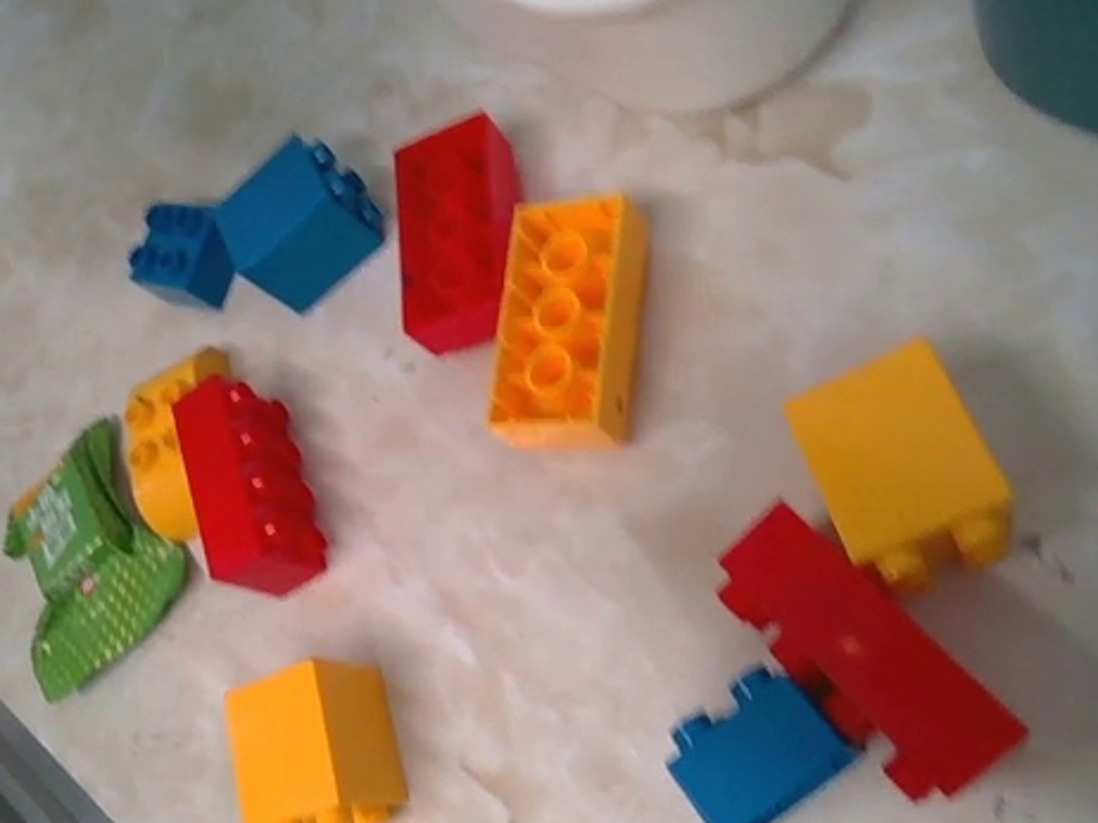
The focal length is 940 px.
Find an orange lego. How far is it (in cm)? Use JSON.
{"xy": [307, 729], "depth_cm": 23.8}
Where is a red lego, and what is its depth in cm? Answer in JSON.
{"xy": [255, 505], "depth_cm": 27.0}
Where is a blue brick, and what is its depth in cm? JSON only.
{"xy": [303, 220], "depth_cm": 28.5}
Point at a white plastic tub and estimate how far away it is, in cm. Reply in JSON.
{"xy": [657, 27], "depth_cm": 21.3}
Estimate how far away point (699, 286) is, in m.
0.25
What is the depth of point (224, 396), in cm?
28.3
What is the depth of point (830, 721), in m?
0.18
